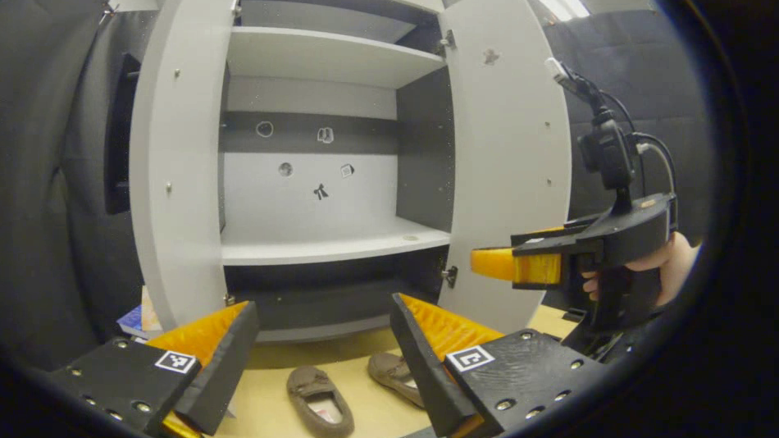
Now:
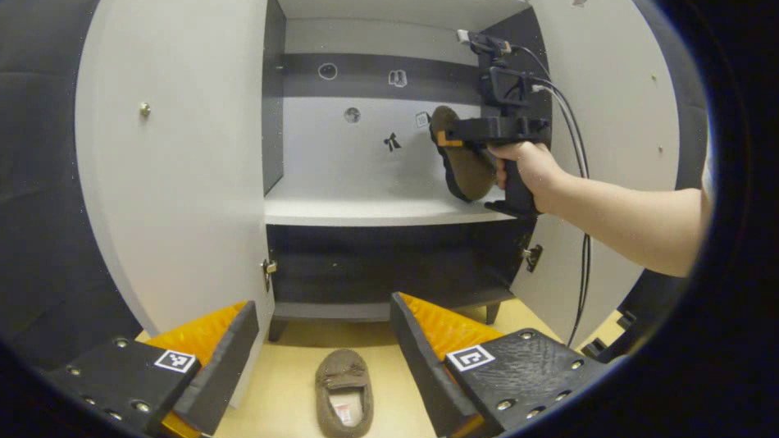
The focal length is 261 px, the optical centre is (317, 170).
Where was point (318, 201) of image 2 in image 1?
[264, 246]
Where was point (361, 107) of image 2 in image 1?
[293, 161]
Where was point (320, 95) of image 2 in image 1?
[257, 151]
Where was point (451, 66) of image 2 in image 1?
[373, 122]
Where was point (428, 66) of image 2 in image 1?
[352, 122]
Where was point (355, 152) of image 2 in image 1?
[289, 201]
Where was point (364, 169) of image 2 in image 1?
[297, 215]
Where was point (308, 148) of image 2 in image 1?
[247, 198]
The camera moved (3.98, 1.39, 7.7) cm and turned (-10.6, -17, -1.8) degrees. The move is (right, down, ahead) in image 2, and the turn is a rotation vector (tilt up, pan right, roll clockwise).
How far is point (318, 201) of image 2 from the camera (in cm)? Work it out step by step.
Same point in image 1: (264, 246)
Lens distortion: too large to triangulate
Depth ≈ 43.2 cm
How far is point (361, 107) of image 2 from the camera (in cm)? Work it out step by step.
Same point in image 1: (293, 161)
Lens distortion: too large to triangulate
Depth ≈ 58.1 cm
